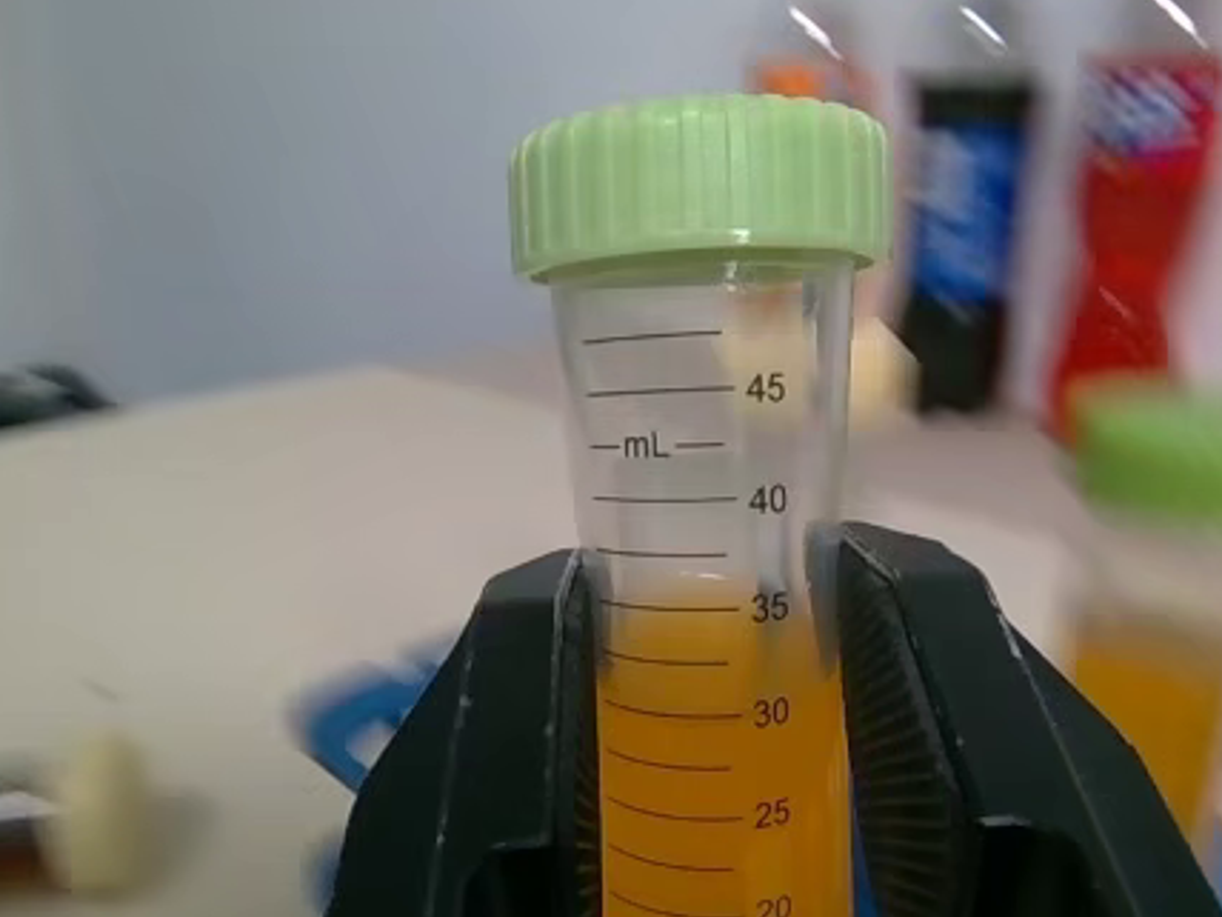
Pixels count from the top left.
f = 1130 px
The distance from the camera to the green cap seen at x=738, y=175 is 3 in.
